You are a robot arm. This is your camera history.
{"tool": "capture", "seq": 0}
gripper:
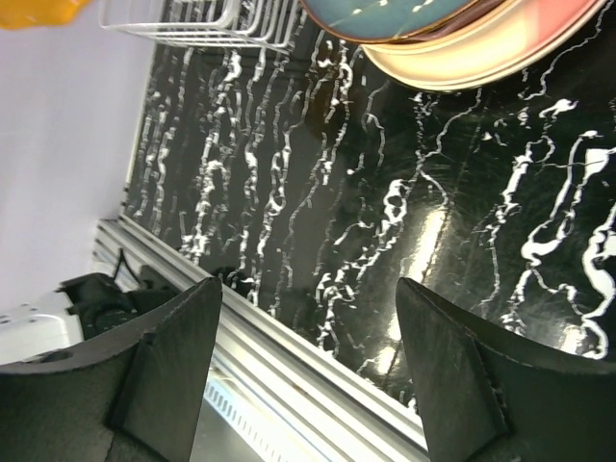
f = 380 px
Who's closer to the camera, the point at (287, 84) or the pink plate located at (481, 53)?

the pink plate located at (481, 53)

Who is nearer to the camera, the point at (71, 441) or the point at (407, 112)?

the point at (71, 441)

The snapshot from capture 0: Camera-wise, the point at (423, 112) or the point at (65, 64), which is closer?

the point at (423, 112)

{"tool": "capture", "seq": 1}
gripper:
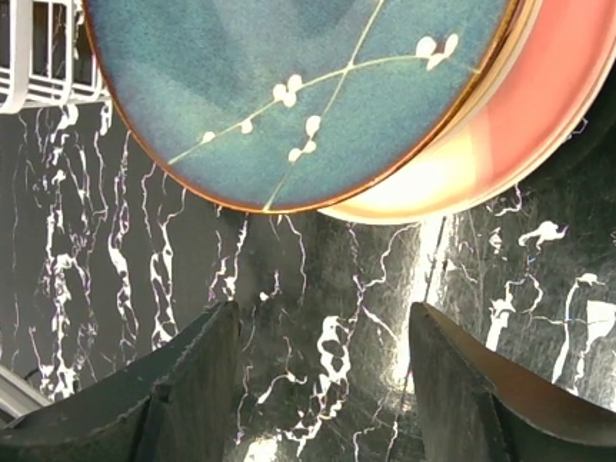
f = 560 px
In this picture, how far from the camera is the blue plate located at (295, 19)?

9.0 in

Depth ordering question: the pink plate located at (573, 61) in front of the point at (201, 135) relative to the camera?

yes

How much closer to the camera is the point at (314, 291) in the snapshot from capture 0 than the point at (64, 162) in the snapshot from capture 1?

3.1 in

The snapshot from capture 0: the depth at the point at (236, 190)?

20.2 in

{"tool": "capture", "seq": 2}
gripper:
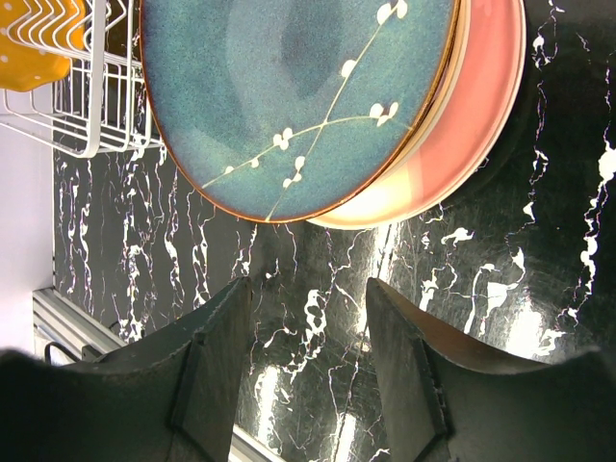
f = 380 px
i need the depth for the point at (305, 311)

14.3 in

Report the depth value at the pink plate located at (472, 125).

8.5 in

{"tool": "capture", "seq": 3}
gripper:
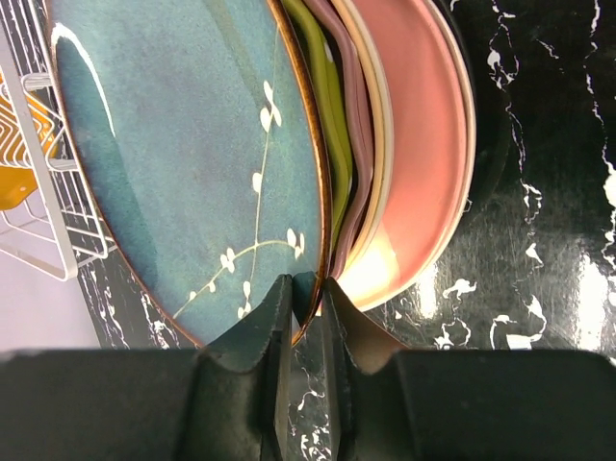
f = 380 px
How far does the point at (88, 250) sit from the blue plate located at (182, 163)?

18.8 in

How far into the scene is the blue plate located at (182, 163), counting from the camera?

7.9 in

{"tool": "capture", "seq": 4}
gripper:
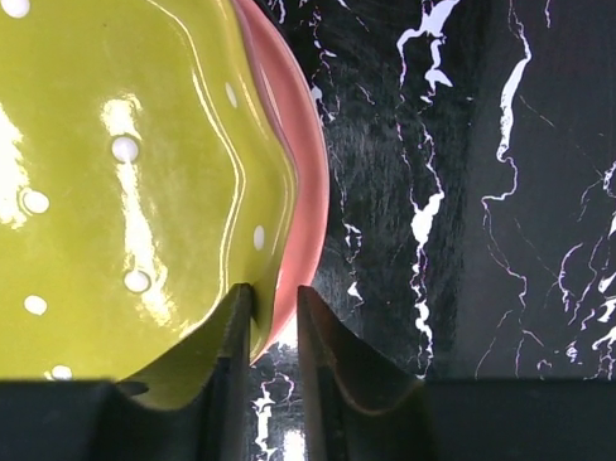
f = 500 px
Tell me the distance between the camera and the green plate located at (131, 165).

5.5 in

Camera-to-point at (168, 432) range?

1.9 in

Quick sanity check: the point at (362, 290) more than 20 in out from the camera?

no

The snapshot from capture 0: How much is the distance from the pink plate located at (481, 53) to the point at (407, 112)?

3.9 in

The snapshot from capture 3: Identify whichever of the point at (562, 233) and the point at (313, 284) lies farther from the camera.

the point at (562, 233)

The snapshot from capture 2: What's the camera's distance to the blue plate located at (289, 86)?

8.7 in

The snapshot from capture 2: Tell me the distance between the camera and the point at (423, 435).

2.8 in

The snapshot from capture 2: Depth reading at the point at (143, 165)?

18.9 in

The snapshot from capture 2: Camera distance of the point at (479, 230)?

10.5 in

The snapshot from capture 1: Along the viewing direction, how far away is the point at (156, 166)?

17.2 in

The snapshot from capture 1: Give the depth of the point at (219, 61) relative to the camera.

9.9 in

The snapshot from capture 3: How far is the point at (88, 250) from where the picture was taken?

22.9 in

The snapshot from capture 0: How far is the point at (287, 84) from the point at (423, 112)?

7.3 in

